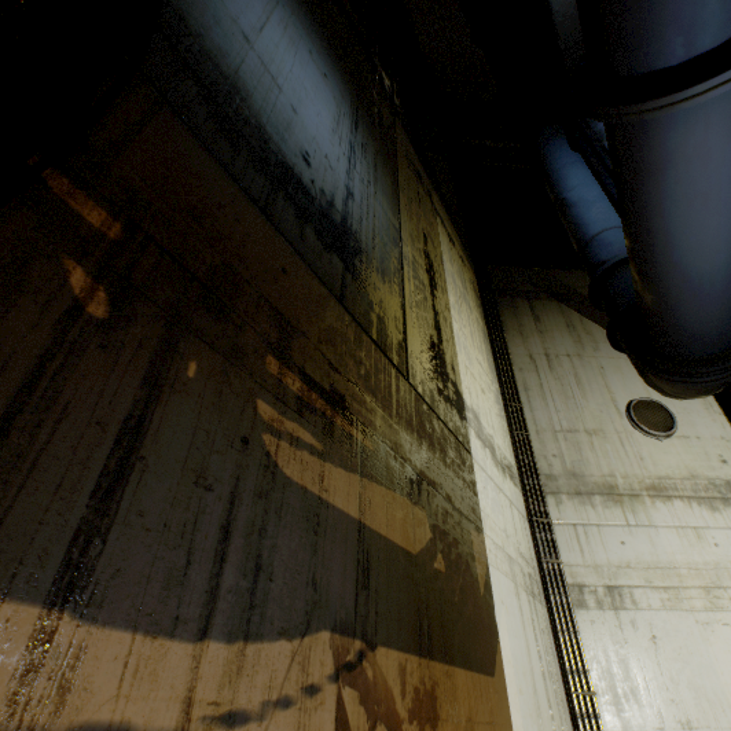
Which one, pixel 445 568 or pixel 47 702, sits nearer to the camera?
pixel 47 702

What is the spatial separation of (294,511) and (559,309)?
28.0 feet

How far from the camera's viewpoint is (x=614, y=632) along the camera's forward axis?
5.04 meters

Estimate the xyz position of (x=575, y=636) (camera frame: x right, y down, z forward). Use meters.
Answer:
(2.51, 3.25, 4.96)

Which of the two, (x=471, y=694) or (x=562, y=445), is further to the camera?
(x=562, y=445)

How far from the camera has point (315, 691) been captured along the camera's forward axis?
1.65 metres

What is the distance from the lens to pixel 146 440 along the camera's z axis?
145 centimetres

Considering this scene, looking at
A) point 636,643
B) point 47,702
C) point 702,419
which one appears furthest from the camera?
point 702,419

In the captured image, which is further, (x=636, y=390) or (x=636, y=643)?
(x=636, y=390)

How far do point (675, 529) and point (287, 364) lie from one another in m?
6.48

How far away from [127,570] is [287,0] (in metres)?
5.28

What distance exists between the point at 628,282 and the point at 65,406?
155 inches

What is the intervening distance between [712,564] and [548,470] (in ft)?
7.83

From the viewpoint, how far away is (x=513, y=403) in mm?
7247

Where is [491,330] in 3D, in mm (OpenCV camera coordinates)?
(2420, -656, 8381)

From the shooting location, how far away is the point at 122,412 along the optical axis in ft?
4.66

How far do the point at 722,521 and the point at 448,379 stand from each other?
16.1 feet

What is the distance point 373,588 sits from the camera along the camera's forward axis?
222 centimetres

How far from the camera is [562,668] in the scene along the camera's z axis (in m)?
4.78

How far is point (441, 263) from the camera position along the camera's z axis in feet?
22.4

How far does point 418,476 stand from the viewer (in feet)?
10.6

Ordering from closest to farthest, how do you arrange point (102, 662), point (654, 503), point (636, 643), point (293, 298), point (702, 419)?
point (102, 662), point (293, 298), point (636, 643), point (654, 503), point (702, 419)

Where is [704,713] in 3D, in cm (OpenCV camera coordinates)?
(379, 390, 451)
